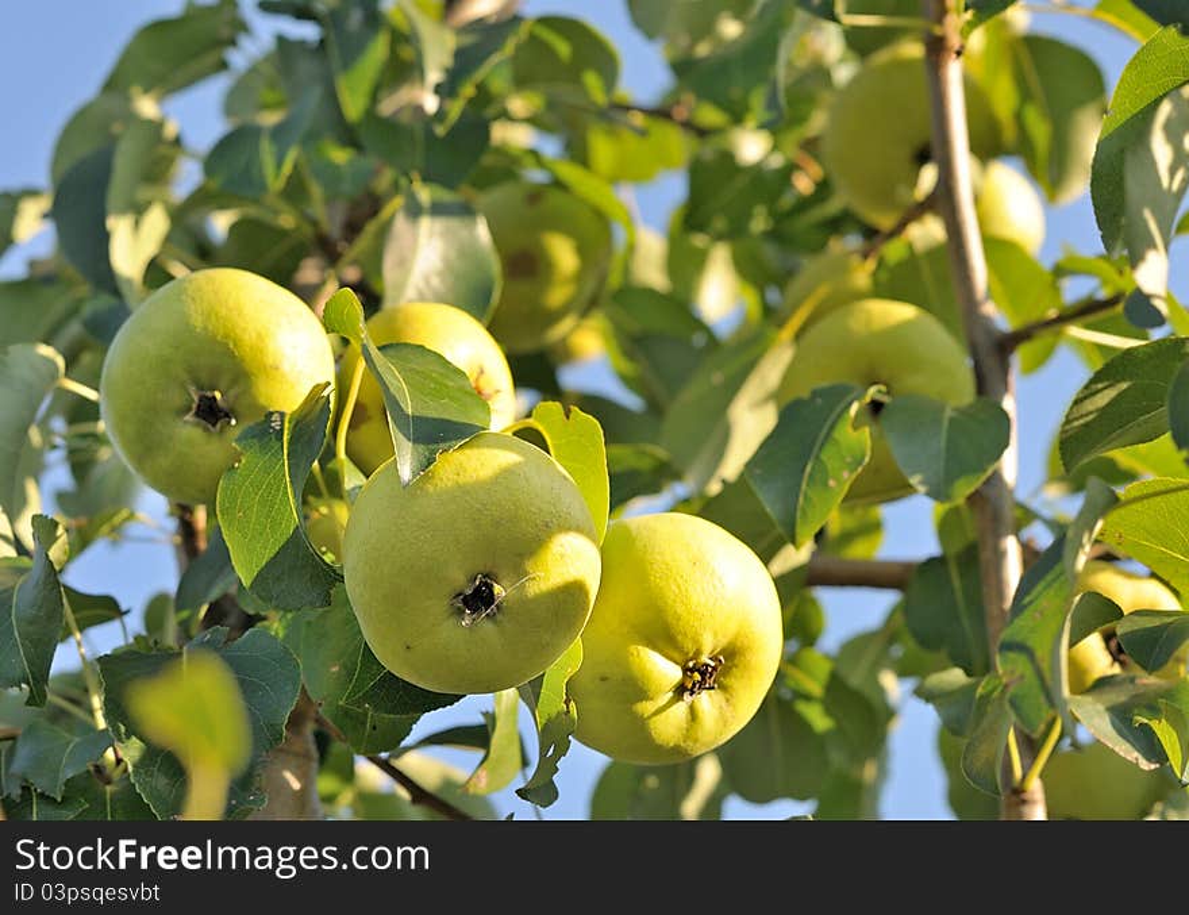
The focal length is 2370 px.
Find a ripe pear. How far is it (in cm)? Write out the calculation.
Pixel: (880, 361)
Opposite edges: (872, 299), (893, 496)
Apparent size = √((893 − 872)² + (496 − 299)²) = 198 px
Physical size ≈ 6.7 cm
Distance from the camera = focal length × physical size / apparent size = 2370 × 6.7 / 198 = 80.2 cm
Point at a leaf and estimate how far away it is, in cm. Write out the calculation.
Pixel: (277, 507)
Opposite edges: (274, 604), (280, 412)
Apparent size = √((280 − 274)² + (604 − 412)²) = 192 px
Physical size ≈ 5.0 cm
Distance from the camera = focal length × physical size / apparent size = 2370 × 5.0 / 192 = 61.7 cm
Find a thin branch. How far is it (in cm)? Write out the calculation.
Pixel: (1059, 320)
Opposite edges: (1001, 342), (1122, 298)
Apparent size = √((1122 − 1001)² + (342 − 298)²) = 129 px
Physical size ≈ 4.4 cm
Distance from the camera = focal length × physical size / apparent size = 2370 × 4.4 / 129 = 80.8 cm
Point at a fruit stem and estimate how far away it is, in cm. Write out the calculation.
Pixel: (349, 411)
Opposite edges: (339, 464), (361, 356)
Apparent size = √((361 − 339)² + (464 − 356)²) = 110 px
Physical size ≈ 3.0 cm
Distance from the camera = focal length × physical size / apparent size = 2370 × 3.0 / 110 = 64.6 cm
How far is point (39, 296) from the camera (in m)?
0.985
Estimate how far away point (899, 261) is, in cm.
93.3
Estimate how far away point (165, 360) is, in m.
0.653
